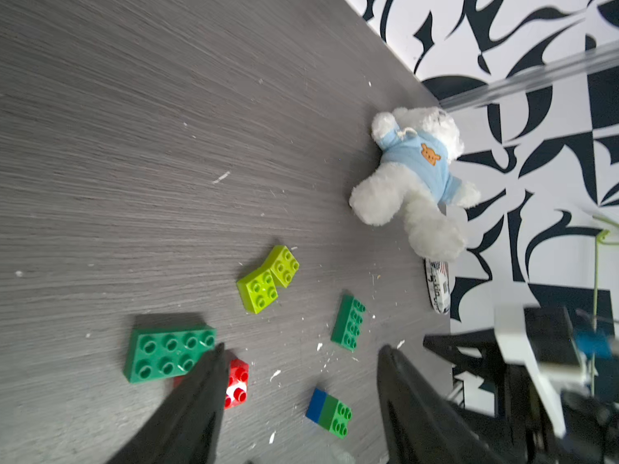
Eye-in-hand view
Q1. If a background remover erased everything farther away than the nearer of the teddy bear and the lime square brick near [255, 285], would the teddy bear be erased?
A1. yes

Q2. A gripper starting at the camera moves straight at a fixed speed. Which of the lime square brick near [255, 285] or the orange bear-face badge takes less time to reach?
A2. the lime square brick

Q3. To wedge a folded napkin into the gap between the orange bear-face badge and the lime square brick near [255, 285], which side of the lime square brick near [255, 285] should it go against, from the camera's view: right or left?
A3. right

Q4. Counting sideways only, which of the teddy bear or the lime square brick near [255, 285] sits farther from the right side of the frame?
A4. the lime square brick

